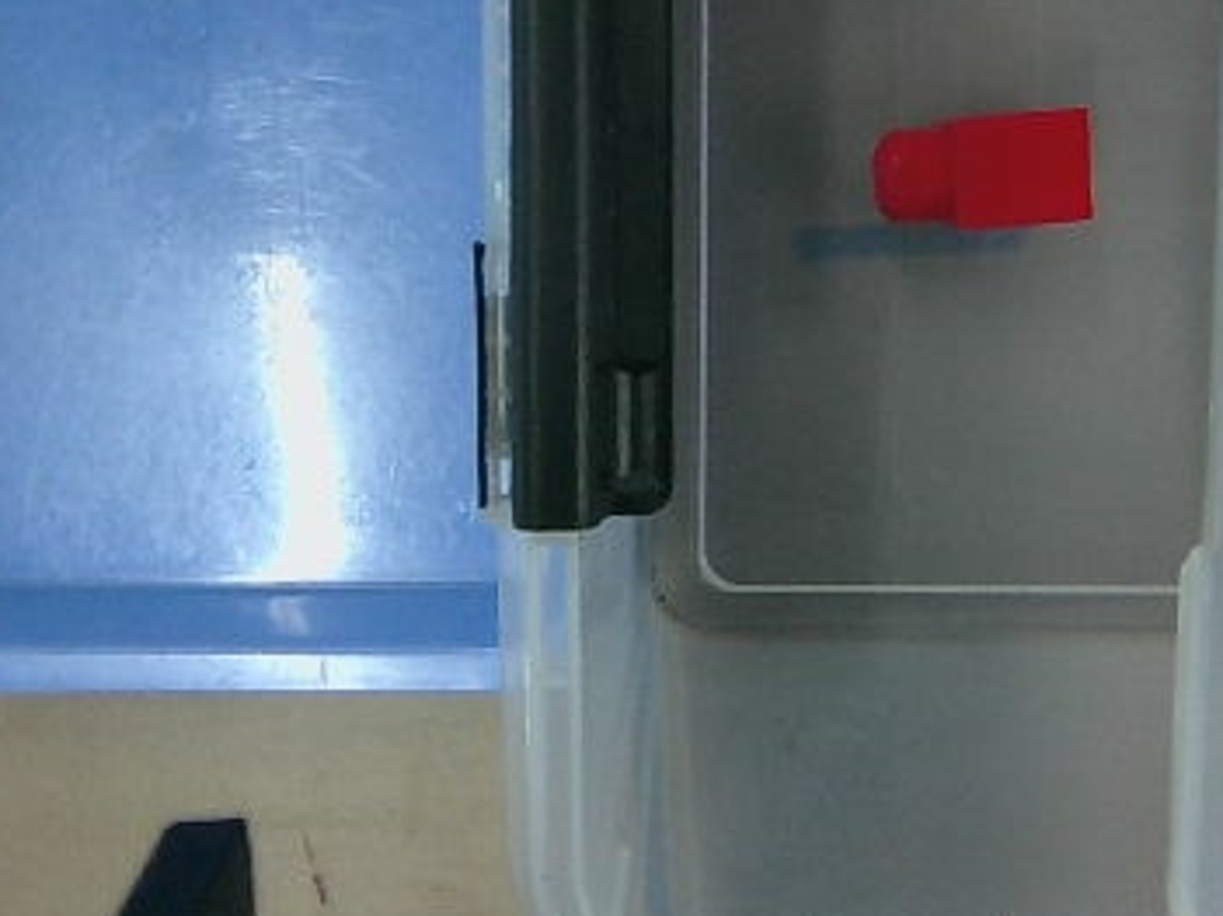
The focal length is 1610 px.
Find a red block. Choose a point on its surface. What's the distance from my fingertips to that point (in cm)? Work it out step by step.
Where the fingertips would meet: pixel (757, 829), depth: about 16.0 cm
Red block: pixel (977, 172), depth: about 44.3 cm
Ahead = object depth - fingertip depth = 44.3 - 16.0 = 28.3 cm
Right of the fingertips: about 8.1 cm
Down from the fingertips: about -7.8 cm
Straight-line distance = sqrt(ahead^2 + right^2 + down^2) = sqrt(28.3^2 + 8.1^2 + (-7.8)^2) = 30.5 cm
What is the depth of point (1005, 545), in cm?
49.2
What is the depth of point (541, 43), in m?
0.310
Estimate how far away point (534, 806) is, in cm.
32.8
